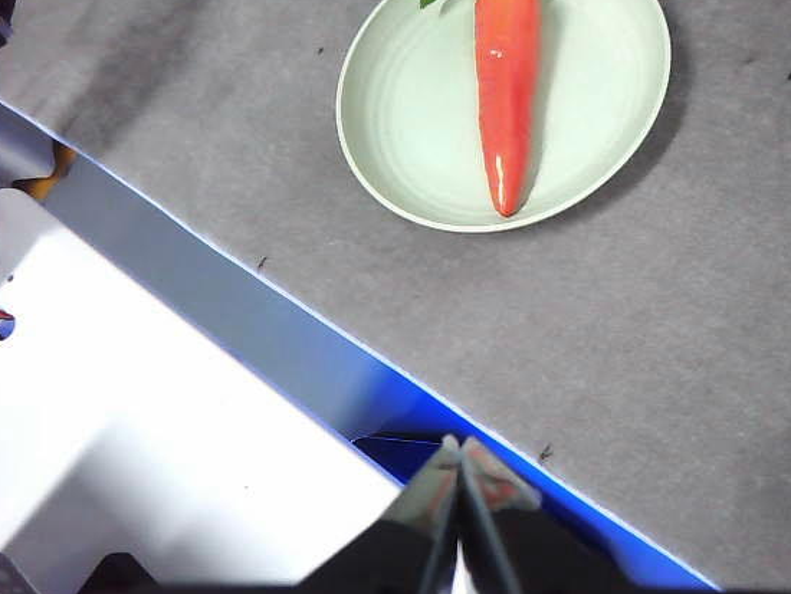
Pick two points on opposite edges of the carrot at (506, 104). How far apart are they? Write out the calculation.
Physical size: about 3.1 cm
Endpoints: (478, 104), (532, 104)
Apparent size = 532 - 478 = 54 px
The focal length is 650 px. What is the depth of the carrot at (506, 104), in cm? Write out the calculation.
Depth = focal length * physical size / apparent size = 650 * 3.1 / 54 = 37.3 cm
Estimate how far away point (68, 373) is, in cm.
43.4
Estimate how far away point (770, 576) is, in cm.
29.8
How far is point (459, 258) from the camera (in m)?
0.38
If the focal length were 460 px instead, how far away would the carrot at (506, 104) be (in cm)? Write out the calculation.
Depth = focal length * physical size / apparent size = 460 * 3.1 / 54 = 26.4 cm
